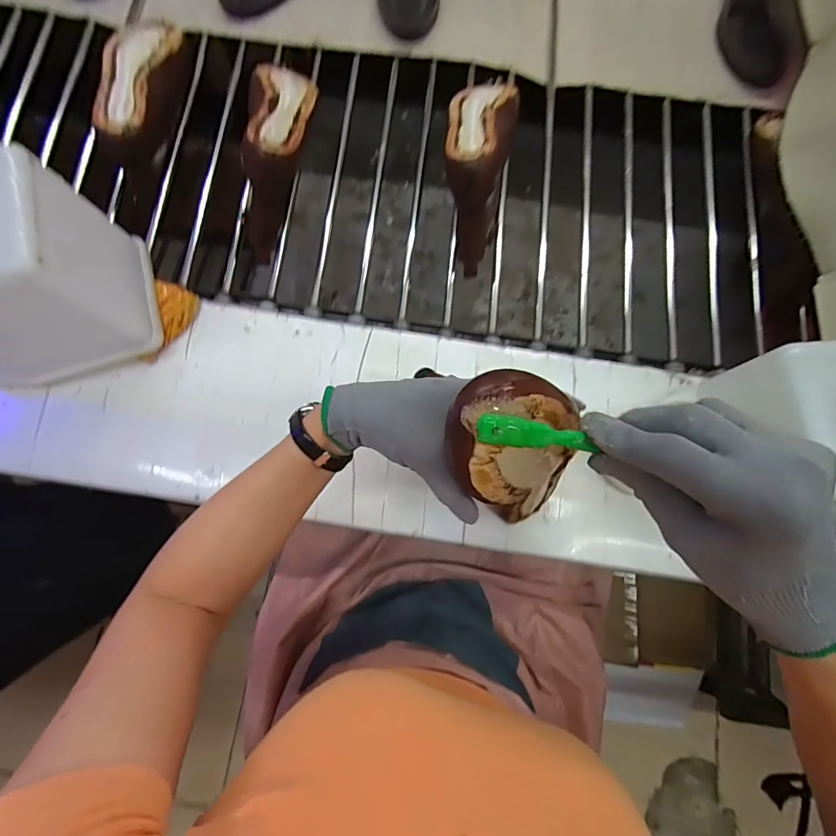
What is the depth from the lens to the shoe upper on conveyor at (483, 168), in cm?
56.5
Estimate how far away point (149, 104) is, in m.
0.574
